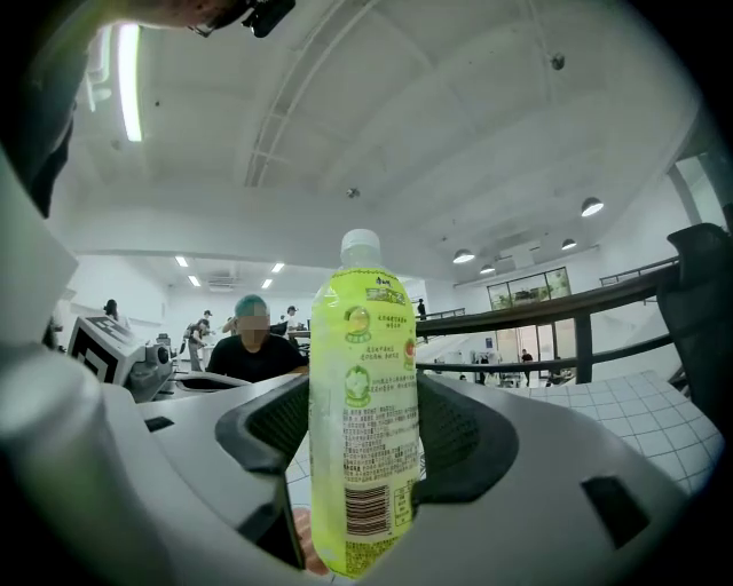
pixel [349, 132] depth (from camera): 2.01 m
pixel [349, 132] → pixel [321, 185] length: 1.16 m
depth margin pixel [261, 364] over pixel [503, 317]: 0.36 m
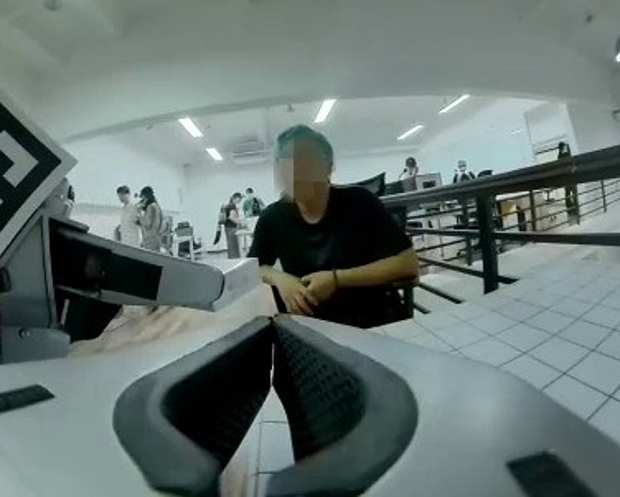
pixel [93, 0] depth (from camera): 1.01 m
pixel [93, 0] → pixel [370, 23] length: 2.93 m
